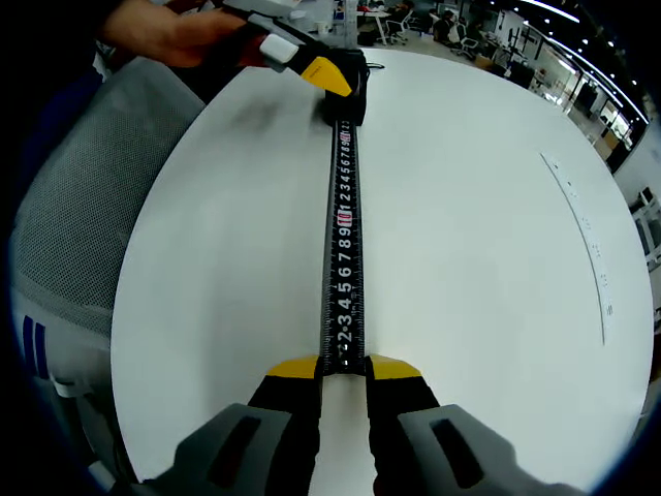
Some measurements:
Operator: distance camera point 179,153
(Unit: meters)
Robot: 0.227 m
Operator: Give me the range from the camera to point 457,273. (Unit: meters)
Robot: 0.147 m
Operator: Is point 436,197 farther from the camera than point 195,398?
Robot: yep
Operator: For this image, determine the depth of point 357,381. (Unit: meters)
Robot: 0.120 m
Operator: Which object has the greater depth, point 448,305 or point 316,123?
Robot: point 316,123
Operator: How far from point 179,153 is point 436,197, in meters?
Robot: 0.331 m
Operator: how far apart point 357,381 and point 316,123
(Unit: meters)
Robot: 0.256 m
